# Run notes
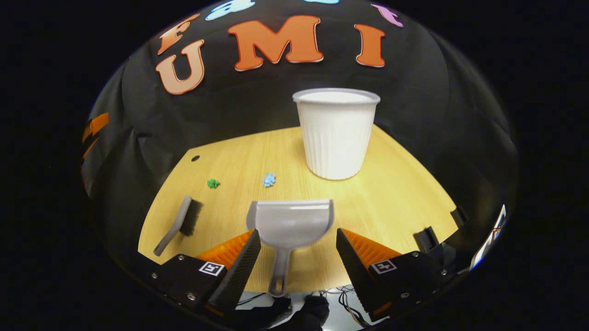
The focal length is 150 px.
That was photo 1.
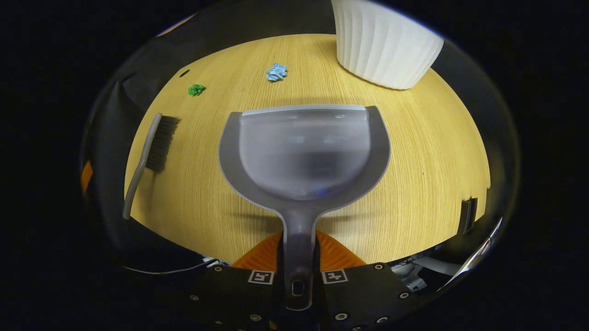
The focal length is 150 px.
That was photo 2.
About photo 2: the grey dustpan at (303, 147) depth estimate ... 182 mm
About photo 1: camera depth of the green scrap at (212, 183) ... 418 mm
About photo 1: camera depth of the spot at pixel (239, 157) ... 553 mm
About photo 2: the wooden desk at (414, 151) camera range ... 174 mm
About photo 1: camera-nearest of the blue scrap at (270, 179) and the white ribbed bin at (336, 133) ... the white ribbed bin
